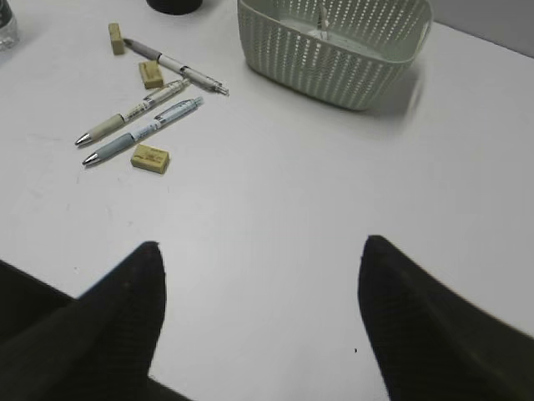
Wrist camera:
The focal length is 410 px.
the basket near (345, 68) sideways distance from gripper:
9 centimeters to the right
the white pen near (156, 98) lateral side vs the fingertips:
Left
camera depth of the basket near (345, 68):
43 centimeters
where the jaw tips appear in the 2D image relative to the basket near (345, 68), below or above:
Below
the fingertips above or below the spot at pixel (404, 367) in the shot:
Above
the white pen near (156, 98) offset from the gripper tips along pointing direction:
36 centimeters
